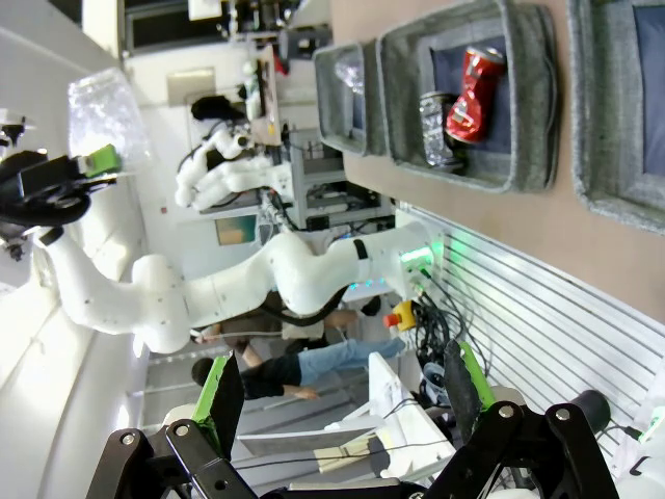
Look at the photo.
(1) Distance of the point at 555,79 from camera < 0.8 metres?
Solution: Yes.
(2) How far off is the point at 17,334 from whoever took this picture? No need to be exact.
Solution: Close to 1.69 metres.
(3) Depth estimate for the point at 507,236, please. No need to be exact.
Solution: 0.48 metres or so.
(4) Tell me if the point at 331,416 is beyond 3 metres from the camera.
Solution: Yes.
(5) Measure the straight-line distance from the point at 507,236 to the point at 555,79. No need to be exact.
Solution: Estimated: 0.22 metres.
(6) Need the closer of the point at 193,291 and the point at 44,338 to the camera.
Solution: Closer: the point at 193,291
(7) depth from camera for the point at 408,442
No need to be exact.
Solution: Depth: 1.00 metres.
